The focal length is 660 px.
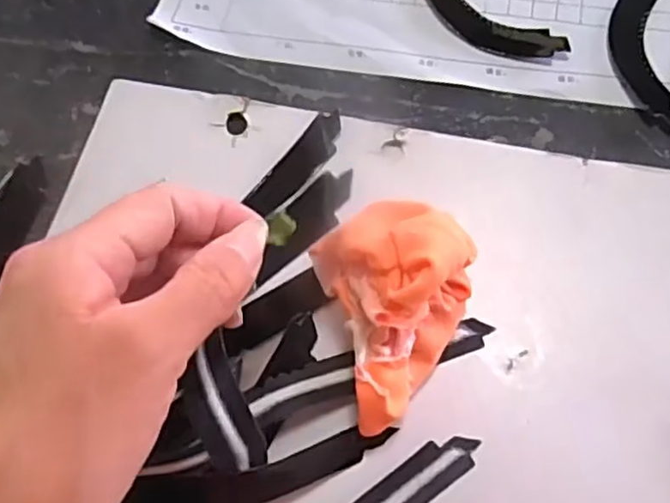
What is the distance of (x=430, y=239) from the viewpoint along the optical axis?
233 millimetres

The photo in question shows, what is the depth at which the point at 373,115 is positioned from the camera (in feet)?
1.081

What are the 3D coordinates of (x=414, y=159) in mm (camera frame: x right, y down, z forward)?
(39, -45, 316)

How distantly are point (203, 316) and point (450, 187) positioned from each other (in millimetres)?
158

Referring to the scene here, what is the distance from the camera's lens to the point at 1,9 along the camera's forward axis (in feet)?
1.243

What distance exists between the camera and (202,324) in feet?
0.625

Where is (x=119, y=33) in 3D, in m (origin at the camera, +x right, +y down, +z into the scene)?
(-0.119, -0.121, 0.365)

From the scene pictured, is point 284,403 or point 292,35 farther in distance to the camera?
point 292,35

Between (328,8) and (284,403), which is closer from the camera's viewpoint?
(284,403)

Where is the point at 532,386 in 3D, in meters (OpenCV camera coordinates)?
(0.082, 0.056, 0.276)

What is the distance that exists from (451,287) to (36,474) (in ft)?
0.529

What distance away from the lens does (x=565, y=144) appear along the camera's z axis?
0.313 metres

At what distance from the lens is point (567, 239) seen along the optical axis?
29.4 cm

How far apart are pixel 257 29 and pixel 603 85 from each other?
0.605ft

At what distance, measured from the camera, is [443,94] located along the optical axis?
1.081 feet

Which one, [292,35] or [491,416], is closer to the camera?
[491,416]

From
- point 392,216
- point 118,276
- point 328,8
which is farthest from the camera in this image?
point 328,8

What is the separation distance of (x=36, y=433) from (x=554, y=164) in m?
0.240

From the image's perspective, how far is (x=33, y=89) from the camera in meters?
0.360

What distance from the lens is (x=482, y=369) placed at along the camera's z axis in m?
0.281

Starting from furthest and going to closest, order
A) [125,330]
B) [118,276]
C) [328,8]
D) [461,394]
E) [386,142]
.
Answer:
[328,8] → [386,142] → [461,394] → [118,276] → [125,330]

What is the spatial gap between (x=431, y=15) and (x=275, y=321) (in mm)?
182

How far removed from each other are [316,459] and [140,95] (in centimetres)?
20.2
